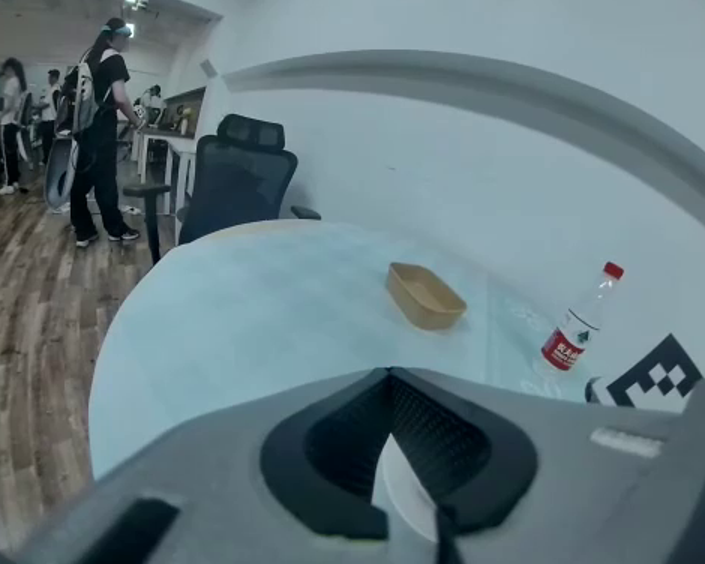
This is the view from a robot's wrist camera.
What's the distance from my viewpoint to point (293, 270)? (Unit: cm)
41.7 centimeters
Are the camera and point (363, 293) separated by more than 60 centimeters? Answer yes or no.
No
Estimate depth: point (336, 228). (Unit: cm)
68.9 centimeters
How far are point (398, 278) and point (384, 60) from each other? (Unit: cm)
107.7 centimeters
